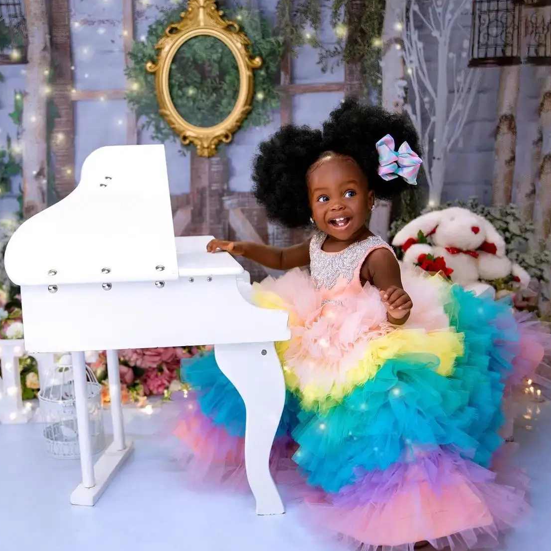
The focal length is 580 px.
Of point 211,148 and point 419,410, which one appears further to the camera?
point 211,148

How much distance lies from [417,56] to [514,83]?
562 millimetres

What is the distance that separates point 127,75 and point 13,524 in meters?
2.43

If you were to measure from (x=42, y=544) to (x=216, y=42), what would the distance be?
8.64ft

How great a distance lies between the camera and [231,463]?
2257mm

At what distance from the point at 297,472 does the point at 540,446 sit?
109 centimetres

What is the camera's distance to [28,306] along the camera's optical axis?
171cm

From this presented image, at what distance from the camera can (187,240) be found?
2359 millimetres

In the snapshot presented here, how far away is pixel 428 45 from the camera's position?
10.8 ft

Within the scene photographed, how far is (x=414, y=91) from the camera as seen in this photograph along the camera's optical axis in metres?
3.32

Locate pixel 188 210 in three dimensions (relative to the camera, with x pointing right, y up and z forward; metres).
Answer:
(-0.52, 0.39, 3.46)

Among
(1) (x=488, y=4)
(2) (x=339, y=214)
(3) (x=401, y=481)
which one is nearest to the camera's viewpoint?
(3) (x=401, y=481)

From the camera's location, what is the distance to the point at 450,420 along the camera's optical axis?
176 centimetres

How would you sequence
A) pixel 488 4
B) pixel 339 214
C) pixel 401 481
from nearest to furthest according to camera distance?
1. pixel 401 481
2. pixel 339 214
3. pixel 488 4

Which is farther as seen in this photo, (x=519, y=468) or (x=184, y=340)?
(x=519, y=468)

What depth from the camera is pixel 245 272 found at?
2395mm

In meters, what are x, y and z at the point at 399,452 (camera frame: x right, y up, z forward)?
(0.37, -0.52, 1.72)

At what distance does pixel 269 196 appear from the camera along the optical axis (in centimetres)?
233

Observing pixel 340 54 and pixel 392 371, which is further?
pixel 340 54

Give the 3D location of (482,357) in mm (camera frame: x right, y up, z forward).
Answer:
(707, -280, 1976)

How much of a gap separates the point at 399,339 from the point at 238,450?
2.70 feet

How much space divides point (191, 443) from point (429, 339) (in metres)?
1.00

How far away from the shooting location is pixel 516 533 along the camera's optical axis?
186 centimetres
